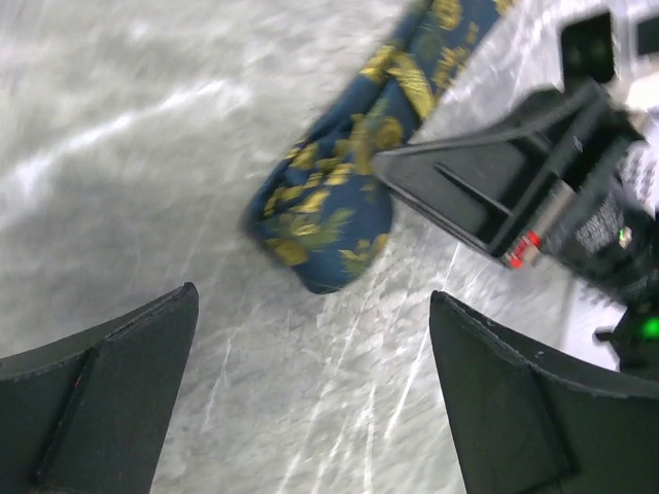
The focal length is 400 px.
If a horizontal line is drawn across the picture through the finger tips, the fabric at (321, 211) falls above it.
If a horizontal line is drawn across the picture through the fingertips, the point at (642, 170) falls above it.
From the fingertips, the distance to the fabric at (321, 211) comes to 4 cm.
